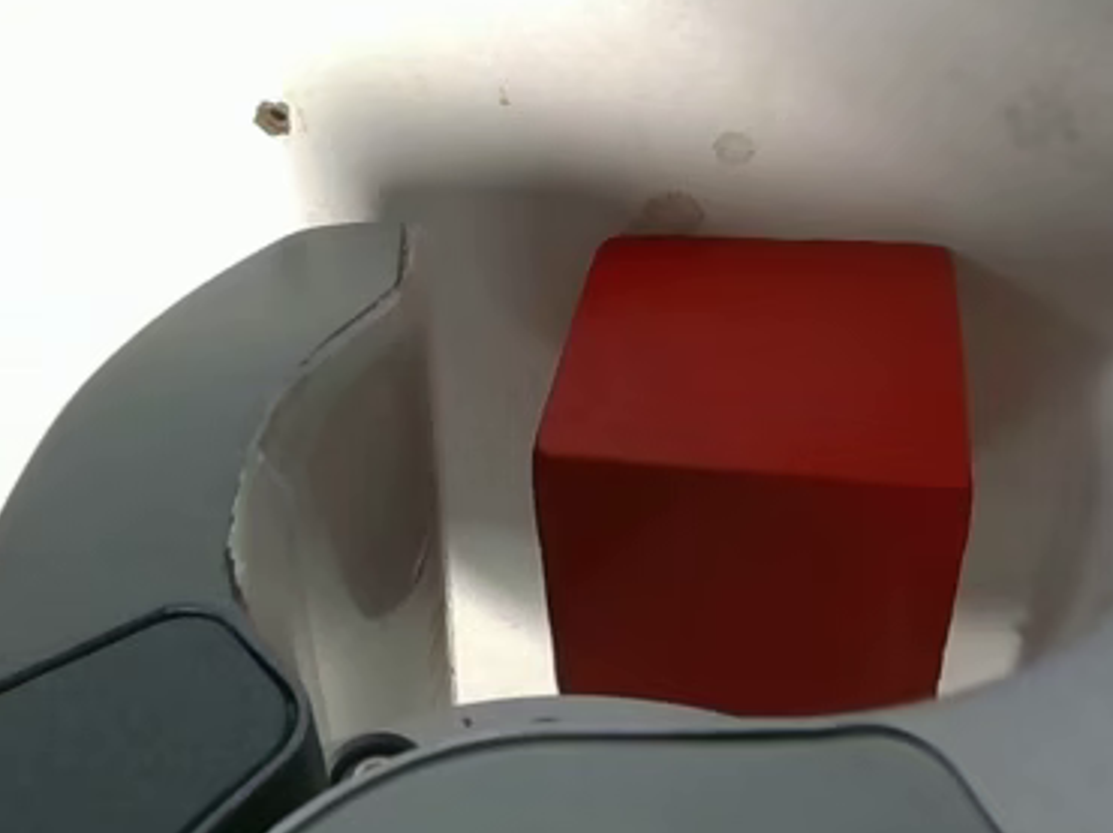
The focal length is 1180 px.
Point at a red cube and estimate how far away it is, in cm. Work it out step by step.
Location: (759, 467)
Edges: (533, 471), (969, 482)
Span in pixels = √((969 − 533)² + (482 − 471)²) = 436 px
Real span ≈ 3.8 cm
Depth = focal length × real span / span in pixels = 1180 × 3.8 / 436 = 10.3 cm
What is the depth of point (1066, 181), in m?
0.122
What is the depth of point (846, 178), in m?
0.129
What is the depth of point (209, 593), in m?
0.075
